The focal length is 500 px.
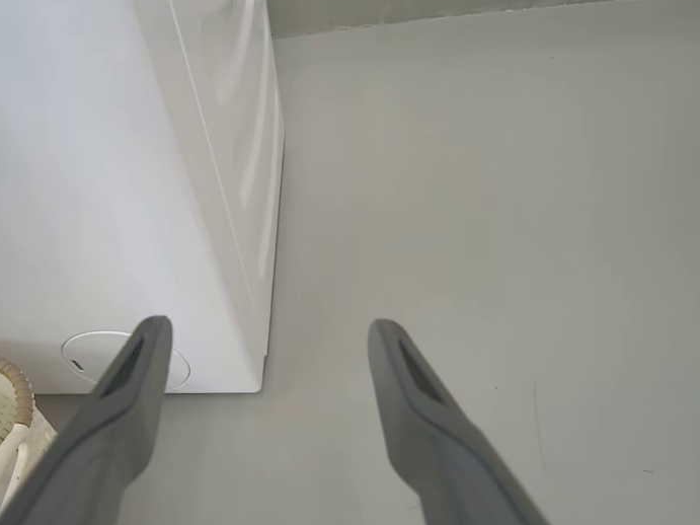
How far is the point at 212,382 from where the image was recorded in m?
0.384

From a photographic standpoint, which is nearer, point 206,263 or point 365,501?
point 206,263

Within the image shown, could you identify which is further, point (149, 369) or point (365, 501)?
point (365, 501)

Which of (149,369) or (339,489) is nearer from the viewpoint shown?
(149,369)

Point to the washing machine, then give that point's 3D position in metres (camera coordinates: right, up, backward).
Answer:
[62,141], at (-0.134, 0.057, -0.210)

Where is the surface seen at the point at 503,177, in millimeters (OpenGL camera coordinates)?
(173, 97, -603)

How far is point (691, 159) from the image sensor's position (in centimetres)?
60.2

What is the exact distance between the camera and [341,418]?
1.344 ft

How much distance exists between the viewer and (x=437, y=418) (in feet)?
0.257

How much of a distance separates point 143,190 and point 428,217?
14.99 inches

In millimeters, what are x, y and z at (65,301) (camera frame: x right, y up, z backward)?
(-188, -27, -302)

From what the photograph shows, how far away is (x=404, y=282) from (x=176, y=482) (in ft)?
0.906

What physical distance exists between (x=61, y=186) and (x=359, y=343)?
297mm

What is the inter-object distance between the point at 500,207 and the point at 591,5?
0.557 metres

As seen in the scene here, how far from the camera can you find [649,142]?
0.627m

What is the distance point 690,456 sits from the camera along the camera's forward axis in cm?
38.3

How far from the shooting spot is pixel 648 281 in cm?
49.1

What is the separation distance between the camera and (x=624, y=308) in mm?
472
